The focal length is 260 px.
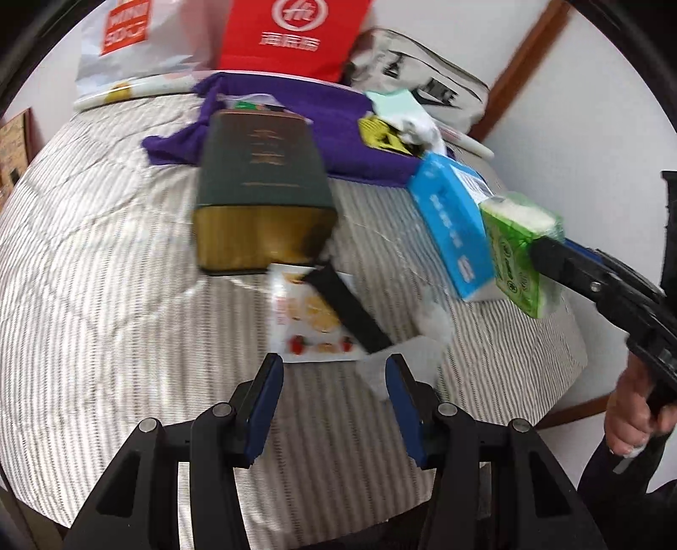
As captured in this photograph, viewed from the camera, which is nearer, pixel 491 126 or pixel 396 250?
pixel 396 250

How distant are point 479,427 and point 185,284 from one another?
172 mm

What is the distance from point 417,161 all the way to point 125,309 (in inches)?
11.95

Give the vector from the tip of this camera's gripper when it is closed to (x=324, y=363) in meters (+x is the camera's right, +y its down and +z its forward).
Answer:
(-0.006, 0.008, 0.027)

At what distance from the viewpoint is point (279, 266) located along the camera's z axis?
166 mm

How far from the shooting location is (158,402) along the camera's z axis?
111 mm

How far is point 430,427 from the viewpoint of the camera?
70mm

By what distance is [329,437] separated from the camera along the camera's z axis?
0.446 feet

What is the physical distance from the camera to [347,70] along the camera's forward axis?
0.38 meters

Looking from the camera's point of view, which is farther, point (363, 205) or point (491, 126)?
point (491, 126)

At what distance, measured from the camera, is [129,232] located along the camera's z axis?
147mm

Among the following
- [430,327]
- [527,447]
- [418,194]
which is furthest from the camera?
[418,194]

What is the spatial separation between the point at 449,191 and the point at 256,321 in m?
0.21

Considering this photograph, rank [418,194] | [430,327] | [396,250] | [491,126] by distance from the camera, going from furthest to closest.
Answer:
[491,126], [418,194], [396,250], [430,327]

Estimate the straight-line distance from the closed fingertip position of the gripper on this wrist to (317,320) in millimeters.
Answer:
40

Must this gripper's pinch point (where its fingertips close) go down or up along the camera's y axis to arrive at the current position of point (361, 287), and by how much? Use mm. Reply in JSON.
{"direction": "up", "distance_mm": 39}

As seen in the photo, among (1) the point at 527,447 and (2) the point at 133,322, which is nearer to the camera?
(1) the point at 527,447

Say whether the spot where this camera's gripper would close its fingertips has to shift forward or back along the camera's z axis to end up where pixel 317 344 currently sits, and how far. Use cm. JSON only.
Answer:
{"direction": "forward", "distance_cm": 2.9}

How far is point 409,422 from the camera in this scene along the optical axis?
0.260ft

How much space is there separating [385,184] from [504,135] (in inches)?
25.18

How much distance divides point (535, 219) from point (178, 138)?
261 millimetres

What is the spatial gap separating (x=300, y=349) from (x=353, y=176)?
7.50 inches

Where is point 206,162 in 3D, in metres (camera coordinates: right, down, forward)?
(-0.073, -0.075, 0.121)

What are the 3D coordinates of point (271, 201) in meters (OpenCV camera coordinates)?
(-0.031, -0.045, 0.118)

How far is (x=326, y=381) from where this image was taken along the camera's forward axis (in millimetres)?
152

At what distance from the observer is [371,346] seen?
0.563ft

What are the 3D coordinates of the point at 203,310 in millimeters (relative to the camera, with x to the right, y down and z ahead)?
(-80, 10, 145)
